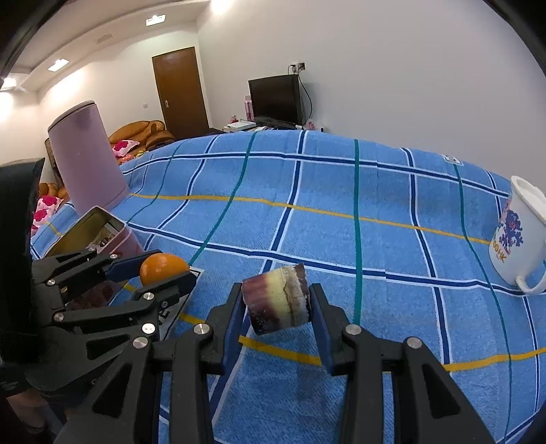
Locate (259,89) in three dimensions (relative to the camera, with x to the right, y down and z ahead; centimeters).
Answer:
(-16.1, -141.9, 168.0)

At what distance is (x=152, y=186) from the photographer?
33.3 centimetres

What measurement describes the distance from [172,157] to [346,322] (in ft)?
1.238

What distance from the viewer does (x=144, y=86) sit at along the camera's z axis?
2.646 m

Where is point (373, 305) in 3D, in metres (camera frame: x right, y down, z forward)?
(0.075, 0.054, 0.141)

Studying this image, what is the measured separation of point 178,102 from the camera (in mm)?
3227

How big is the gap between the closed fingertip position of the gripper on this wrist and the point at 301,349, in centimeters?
4.3

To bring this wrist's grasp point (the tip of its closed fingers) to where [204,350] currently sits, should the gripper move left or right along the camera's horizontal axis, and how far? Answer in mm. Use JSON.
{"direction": "left", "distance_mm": 28}

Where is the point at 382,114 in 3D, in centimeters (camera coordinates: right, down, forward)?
(65.6, -73.9, 101.2)

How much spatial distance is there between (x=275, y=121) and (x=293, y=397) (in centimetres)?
200.8

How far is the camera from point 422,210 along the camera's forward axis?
211 mm

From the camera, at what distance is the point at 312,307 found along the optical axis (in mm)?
103

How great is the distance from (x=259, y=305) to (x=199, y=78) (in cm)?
468.5

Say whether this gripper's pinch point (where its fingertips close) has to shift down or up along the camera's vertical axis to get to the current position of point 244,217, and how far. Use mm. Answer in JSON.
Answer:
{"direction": "up", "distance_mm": 57}

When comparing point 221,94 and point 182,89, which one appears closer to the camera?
point 221,94

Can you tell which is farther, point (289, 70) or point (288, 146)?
point (289, 70)

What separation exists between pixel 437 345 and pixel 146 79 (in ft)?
15.428

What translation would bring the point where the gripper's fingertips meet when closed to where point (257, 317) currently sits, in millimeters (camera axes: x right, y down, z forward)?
(-10, 6, -26)

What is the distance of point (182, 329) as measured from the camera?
14.1 centimetres

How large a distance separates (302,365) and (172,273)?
0.112 m

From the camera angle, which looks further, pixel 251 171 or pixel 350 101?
pixel 350 101

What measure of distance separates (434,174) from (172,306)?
0.329 meters

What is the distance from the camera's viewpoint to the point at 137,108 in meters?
2.808

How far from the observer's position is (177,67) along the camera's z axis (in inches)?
109.01

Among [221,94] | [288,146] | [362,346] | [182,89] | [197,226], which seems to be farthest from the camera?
[182,89]

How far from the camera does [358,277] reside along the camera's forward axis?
0.163m

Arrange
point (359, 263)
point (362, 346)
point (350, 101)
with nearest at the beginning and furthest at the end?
1. point (362, 346)
2. point (359, 263)
3. point (350, 101)
